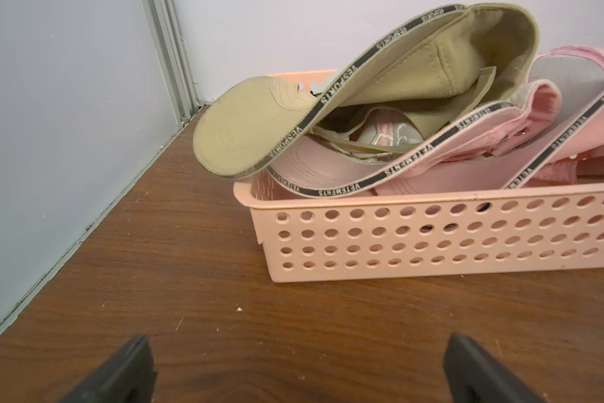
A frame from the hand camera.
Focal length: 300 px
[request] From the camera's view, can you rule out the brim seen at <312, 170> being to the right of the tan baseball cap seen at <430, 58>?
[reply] yes
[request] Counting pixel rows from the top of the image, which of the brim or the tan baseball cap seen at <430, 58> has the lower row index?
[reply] the tan baseball cap
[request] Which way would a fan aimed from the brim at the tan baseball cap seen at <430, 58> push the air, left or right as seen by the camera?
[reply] right
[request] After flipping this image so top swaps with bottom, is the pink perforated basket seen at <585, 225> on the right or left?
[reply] right
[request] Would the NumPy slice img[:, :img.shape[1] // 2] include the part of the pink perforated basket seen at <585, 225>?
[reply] no
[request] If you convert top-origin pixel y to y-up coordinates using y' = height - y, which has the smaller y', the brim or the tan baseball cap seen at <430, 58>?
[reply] the brim
